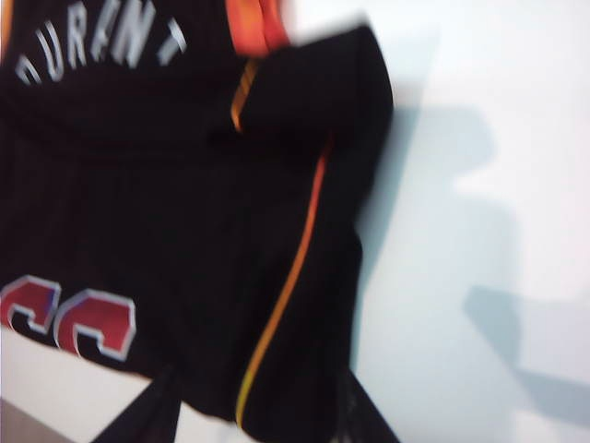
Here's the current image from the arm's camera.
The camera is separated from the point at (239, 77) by 22 cm.
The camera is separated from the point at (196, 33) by 23 cm.
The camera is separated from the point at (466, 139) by 17 cm.
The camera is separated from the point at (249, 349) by 21 cm.
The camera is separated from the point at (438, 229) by 17 cm.
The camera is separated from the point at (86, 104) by 29 cm.
